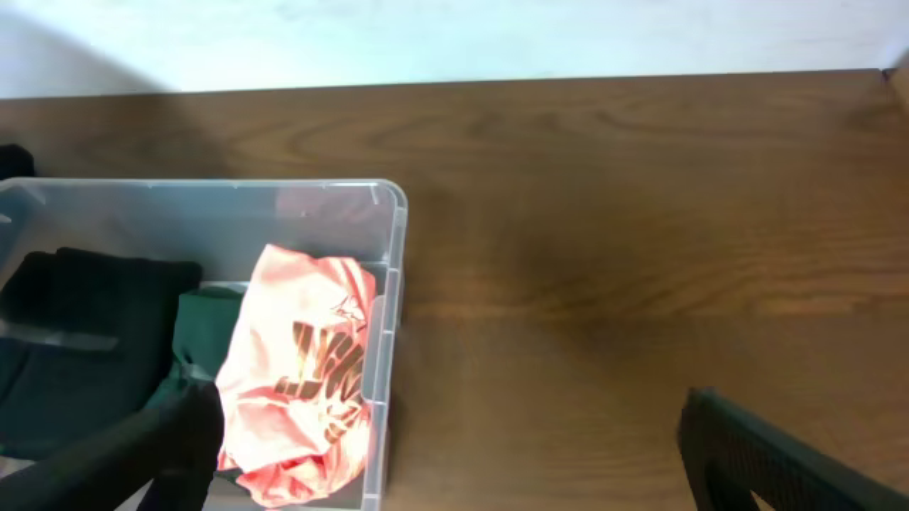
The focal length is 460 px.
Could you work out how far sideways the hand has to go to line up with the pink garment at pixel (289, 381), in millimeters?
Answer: Left: 137 mm.
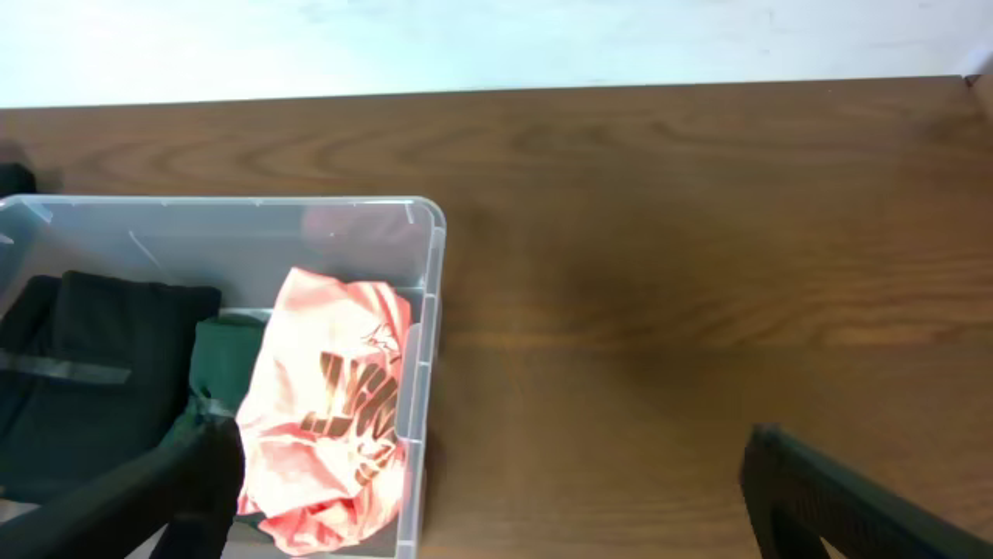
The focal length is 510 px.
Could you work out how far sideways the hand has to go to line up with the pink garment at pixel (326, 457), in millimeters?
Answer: Left: 124 mm.
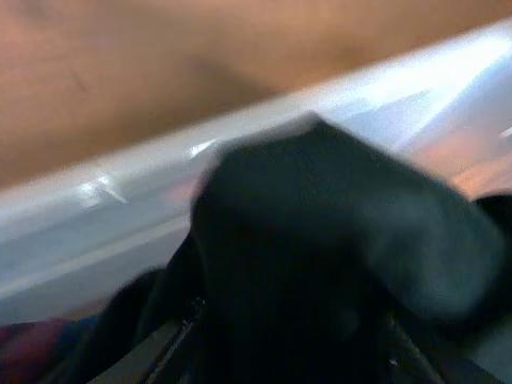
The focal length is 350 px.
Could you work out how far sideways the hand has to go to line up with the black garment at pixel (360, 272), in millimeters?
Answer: Right: 20 mm.
